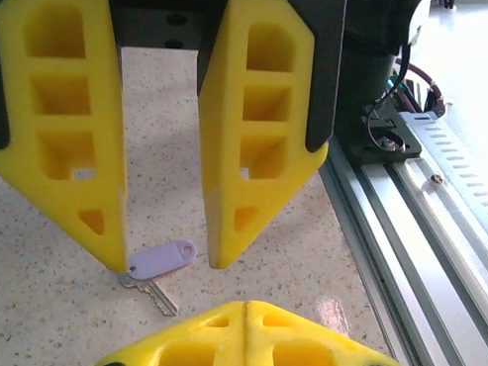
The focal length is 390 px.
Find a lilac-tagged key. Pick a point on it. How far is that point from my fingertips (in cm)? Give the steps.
Where the fingertips would meet: at (245, 323), depth ~ 9.3 cm
Lilac-tagged key: at (151, 262), depth ~ 26.3 cm
Forward = object depth - fingertip depth = 26.3 - 9.3 = 17.0 cm
Right of the fingertips ~ -6.2 cm
Down from the fingertips ~ 2.0 cm
Straight-line distance = sqrt(forward**2 + right**2 + down**2) = sqrt(17.0**2 + (-6.2)**2 + 2.0**2) = 18.2 cm
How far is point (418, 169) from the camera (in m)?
0.342
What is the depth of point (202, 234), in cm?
28.4
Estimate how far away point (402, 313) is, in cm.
25.0
